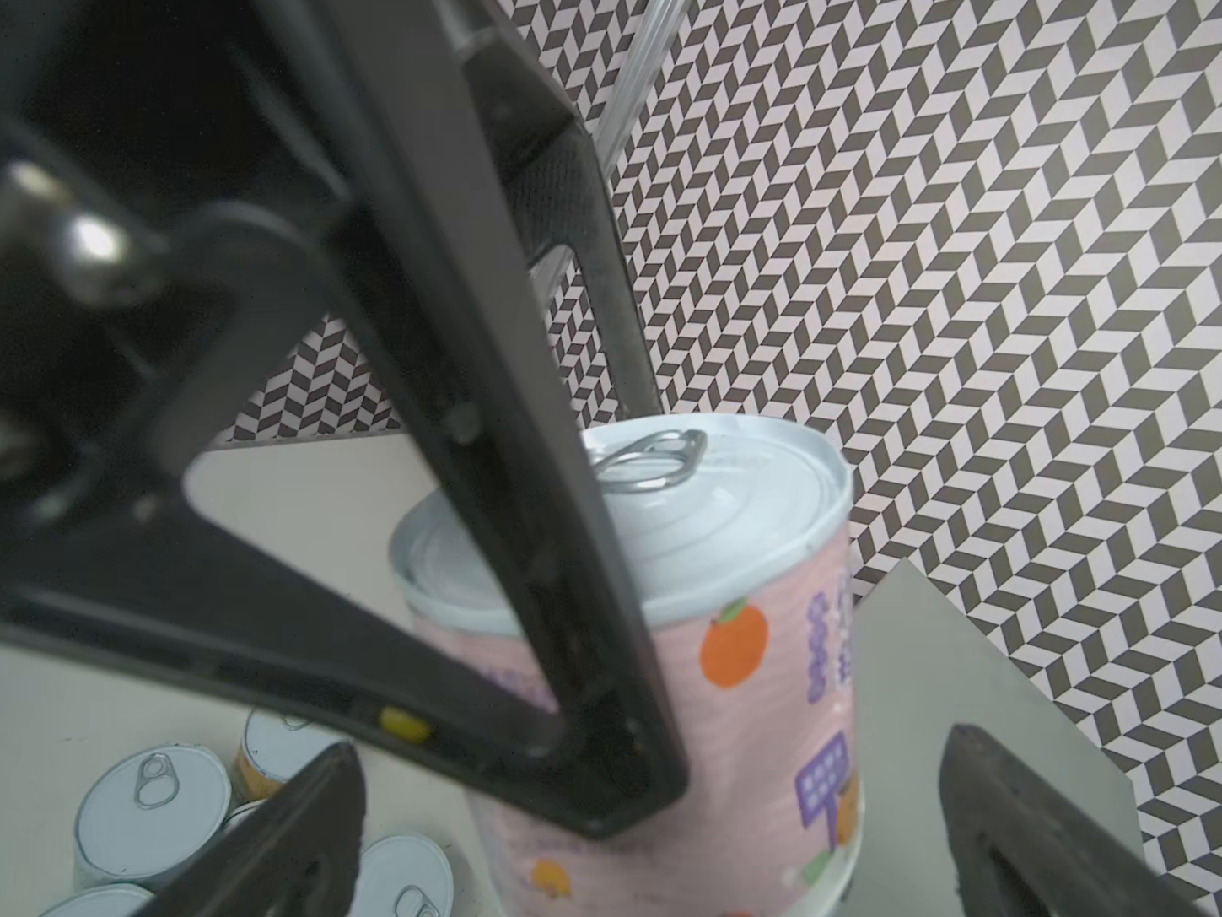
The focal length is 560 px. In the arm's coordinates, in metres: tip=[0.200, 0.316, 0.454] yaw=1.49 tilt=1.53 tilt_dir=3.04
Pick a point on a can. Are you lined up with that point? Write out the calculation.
Can: at (150, 814)
Where the gripper would land if lowered straight down: (615, 769)
Offset right in the picture ~ -0.119 m
Offset up in the picture ~ 0.143 m, ignoring height (the point only appears below the landing spot because of the viewpoint)
Picture right, in the arm's axes = (cos(yaw), sin(yaw)) = (cos(1.49), sin(1.49)) = (0.081, 0.997)
Picture up, in the arm's axes = (-sin(yaw), cos(yaw)) = (-0.997, 0.081)
Move = offset right * picture right + offset up * picture up = -0.119 * (0.081, 0.997) + 0.143 * (-0.997, 0.081) = (-0.152, -0.107) m
Target = tip + move = (0.200, 0.316) + (-0.152, -0.107) = (0.048, 0.209) m
Length of the move = sqrt((-0.152)**2 + (-0.107)**2) = 0.186 m
Lined up (within 0.02 m)? 0.186 >= 0.02, so no
